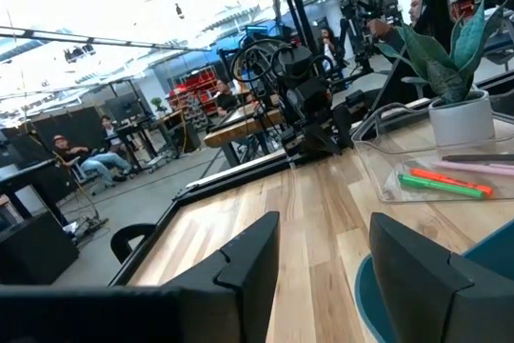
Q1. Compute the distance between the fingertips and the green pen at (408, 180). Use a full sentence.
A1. The Euclidean distance from the gripper fingertips to the green pen at (408, 180) is 402 mm.

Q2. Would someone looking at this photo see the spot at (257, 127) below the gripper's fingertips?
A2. No.

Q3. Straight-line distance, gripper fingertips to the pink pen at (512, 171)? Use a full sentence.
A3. Right now, the pink pen at (512, 171) is 409 mm from the gripper tips.

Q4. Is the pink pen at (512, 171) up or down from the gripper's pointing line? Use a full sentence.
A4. In the end effector's frame, pointing straight at the pink pen at (512, 171) requires the gripper to move down.

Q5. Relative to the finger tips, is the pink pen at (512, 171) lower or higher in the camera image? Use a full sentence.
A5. In the camera image, the pink pen at (512, 171) appears higher than the finger tips.

